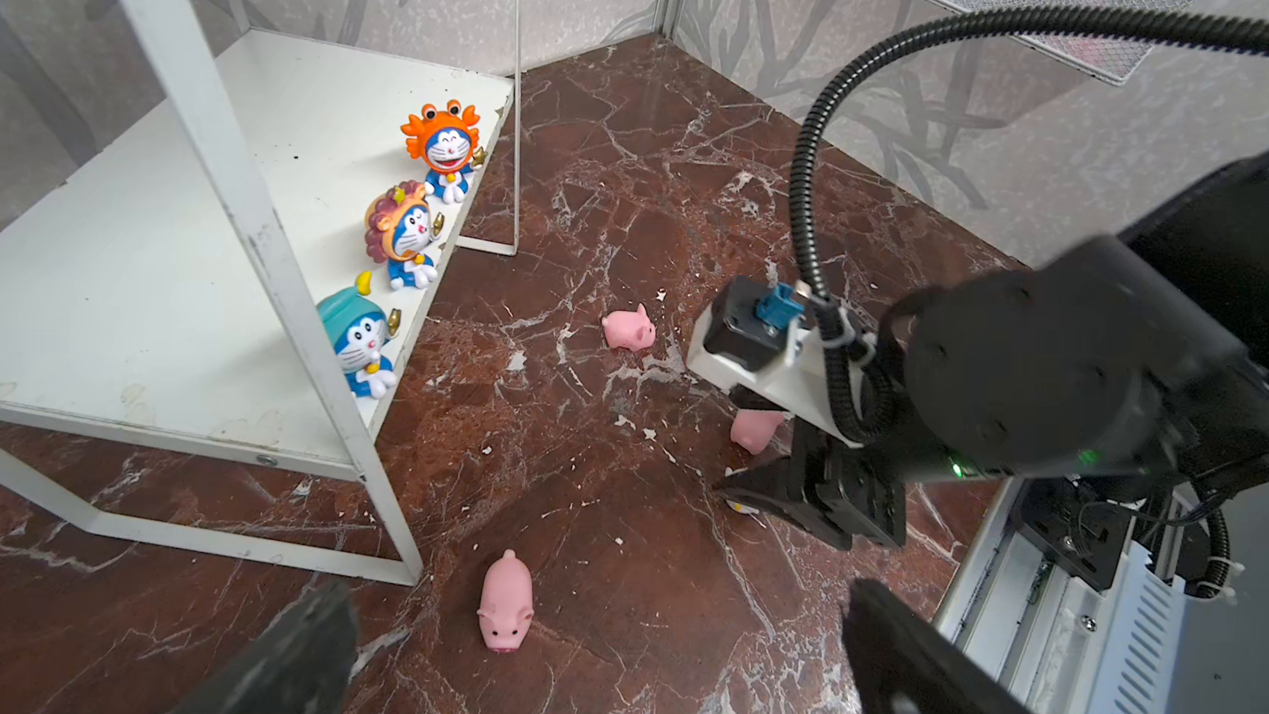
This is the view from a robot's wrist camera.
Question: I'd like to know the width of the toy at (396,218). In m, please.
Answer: 0.029 m.

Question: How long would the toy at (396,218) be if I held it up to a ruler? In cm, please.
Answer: 4.7 cm.

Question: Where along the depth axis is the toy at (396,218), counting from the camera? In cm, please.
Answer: 22.1 cm.

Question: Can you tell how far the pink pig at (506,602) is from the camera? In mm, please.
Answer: 299 mm.

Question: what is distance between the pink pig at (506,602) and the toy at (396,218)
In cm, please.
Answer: 21.5 cm.

